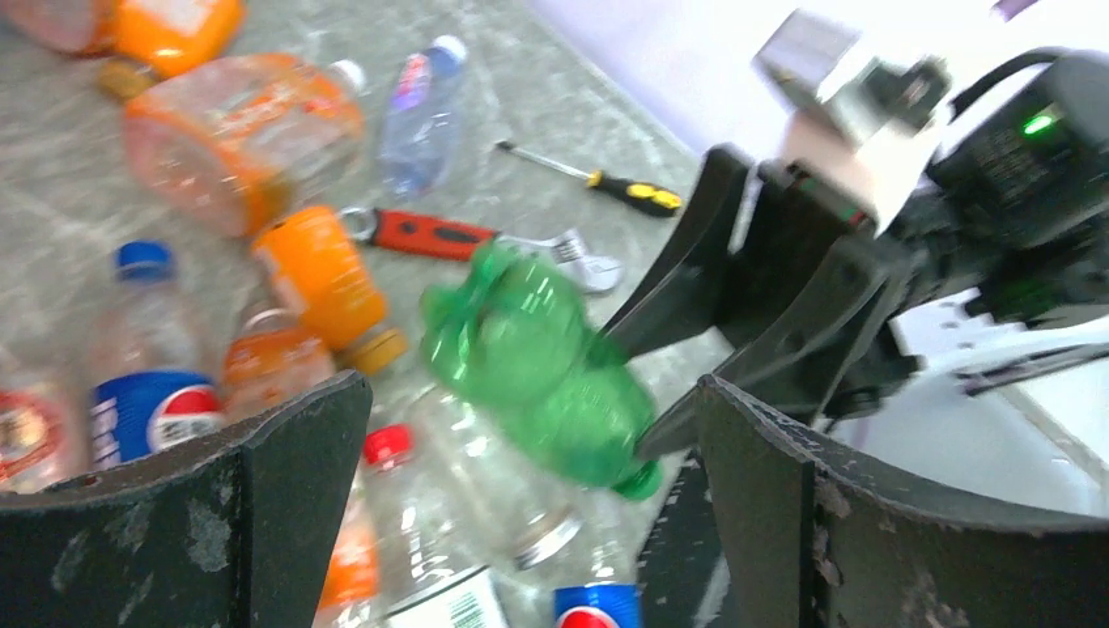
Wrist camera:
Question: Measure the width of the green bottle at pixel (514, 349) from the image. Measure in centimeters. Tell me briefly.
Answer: 5.5 centimeters wide.

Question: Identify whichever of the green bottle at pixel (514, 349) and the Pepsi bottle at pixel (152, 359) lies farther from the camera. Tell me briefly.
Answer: The Pepsi bottle is further.

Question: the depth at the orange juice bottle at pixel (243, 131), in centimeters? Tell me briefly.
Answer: It's roughly 39.8 centimeters from the lens.

